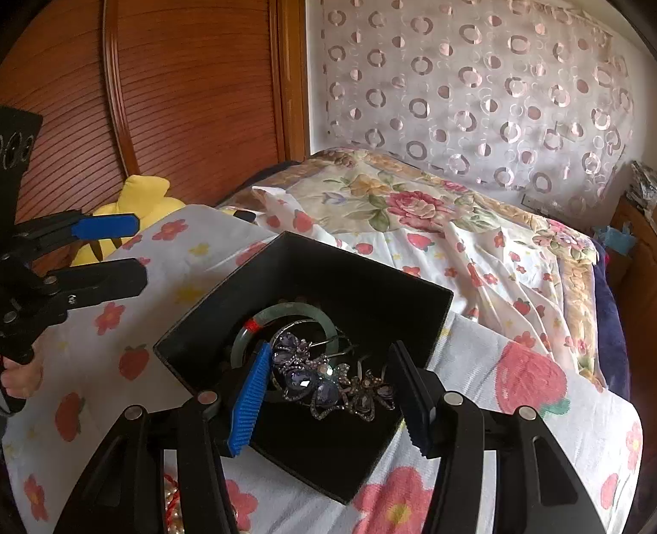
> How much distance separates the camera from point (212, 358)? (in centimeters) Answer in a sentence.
The camera is separated from point (212, 358) by 16.1cm.
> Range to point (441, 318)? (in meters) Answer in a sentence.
The distance between the lens and point (441, 318) is 0.131m.
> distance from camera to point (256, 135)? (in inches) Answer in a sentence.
Point (256, 135) has a depth from the camera of 39.4in.
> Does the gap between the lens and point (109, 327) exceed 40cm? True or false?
false
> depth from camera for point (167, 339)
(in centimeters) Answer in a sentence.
The z-distance from the camera to point (167, 339) is 12.5cm.
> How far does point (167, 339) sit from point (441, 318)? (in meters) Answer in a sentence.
The distance separating point (441, 318) and point (167, 339) is roughly 0.153m.
